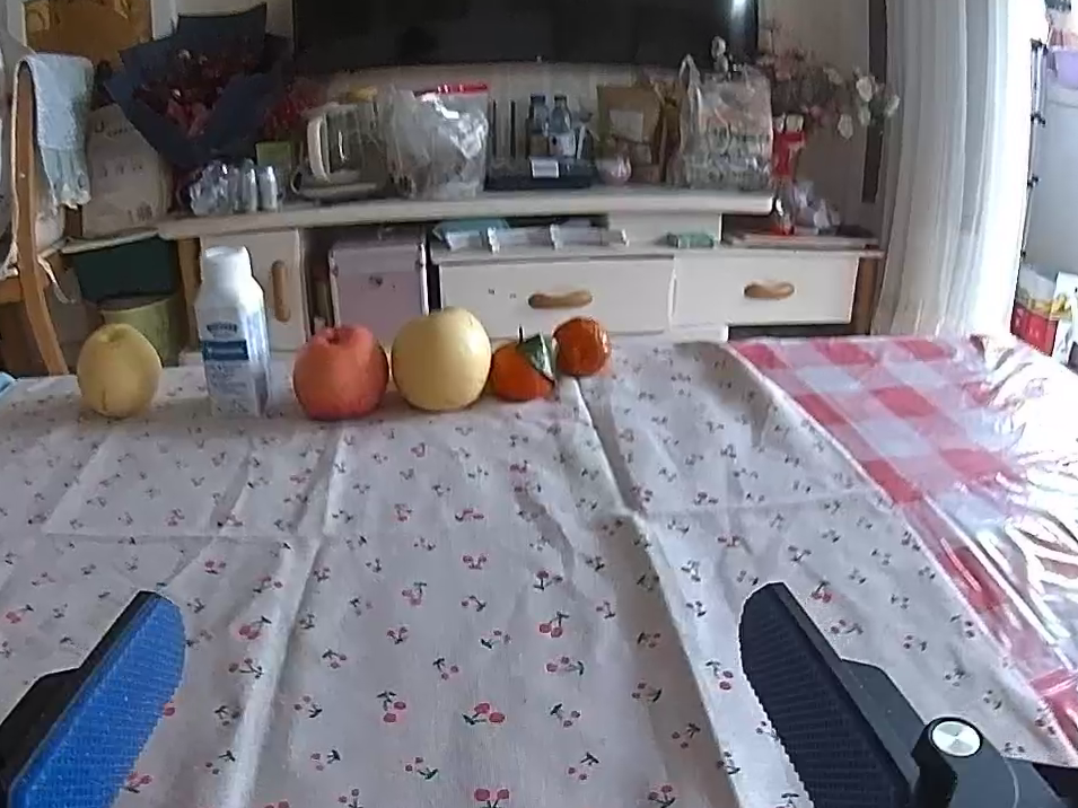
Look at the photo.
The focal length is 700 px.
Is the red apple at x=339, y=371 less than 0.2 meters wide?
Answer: yes
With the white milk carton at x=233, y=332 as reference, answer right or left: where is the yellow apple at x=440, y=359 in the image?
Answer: right
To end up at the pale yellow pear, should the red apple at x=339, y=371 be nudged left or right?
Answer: left
